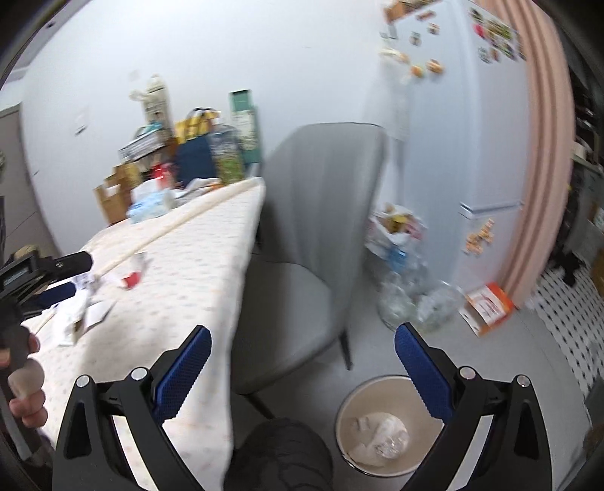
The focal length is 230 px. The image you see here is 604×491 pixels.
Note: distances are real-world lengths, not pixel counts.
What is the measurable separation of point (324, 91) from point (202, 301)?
1059mm

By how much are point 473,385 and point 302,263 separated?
29.15 inches

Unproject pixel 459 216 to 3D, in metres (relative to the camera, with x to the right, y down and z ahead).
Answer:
(0.618, -0.169, 0.750)

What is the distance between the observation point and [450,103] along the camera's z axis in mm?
568

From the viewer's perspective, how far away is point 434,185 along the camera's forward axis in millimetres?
857

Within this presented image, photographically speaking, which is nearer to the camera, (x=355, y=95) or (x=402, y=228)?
(x=355, y=95)

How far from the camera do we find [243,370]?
0.50m

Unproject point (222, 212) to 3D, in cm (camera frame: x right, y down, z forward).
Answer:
(-18.6, -10.9, 51.4)

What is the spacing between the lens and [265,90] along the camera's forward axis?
0.85m

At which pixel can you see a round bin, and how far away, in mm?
[389,382], 448 mm

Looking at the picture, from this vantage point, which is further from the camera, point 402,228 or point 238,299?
point 402,228

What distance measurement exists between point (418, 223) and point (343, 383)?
2.699 ft

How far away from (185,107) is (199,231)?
855 mm

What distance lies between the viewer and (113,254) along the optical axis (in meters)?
0.44

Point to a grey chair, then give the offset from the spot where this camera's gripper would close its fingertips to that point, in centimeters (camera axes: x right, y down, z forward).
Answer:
(317,204), offset (4.4, -19.3, 52.3)

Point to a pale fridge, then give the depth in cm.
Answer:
(472, 132), 53.4 cm

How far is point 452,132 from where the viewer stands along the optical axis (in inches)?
24.84

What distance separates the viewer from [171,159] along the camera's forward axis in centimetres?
91.3

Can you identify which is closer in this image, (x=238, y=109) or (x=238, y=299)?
(x=238, y=299)

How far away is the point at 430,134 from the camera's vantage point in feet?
2.48
